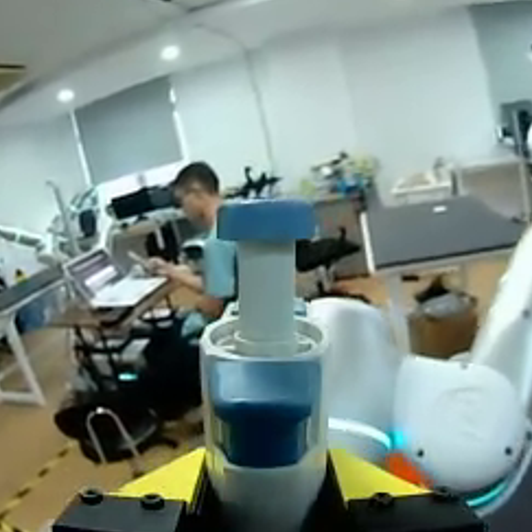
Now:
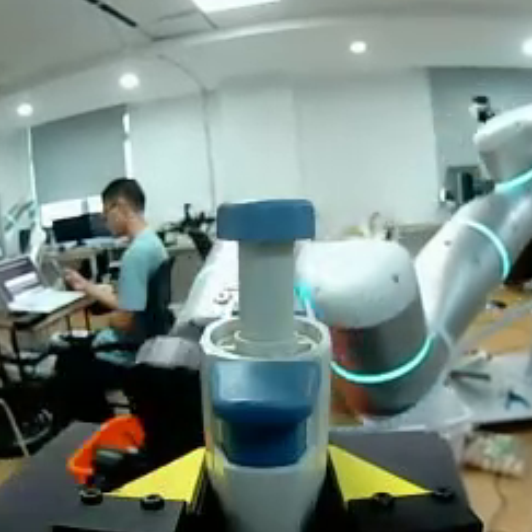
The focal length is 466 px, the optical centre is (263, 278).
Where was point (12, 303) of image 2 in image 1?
[93, 299]
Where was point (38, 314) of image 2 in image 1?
[124, 308]
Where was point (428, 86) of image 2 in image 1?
[473, 23]
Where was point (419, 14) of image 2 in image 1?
out of view
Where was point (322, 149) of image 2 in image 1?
[375, 97]
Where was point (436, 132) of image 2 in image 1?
[487, 69]
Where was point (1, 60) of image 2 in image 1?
[35, 53]
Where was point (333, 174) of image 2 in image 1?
[389, 121]
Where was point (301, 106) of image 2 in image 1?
[347, 56]
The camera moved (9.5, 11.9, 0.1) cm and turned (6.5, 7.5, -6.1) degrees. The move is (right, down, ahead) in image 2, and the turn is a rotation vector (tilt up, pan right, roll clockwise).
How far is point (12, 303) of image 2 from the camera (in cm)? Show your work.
In image 1: (93, 299)
Lens distortion: too large to triangulate
Depth by eye ≈ 203.4 cm
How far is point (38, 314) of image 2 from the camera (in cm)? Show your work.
In image 1: (124, 308)
Lens distortion: too large to triangulate
Depth by eye ≈ 193.2 cm
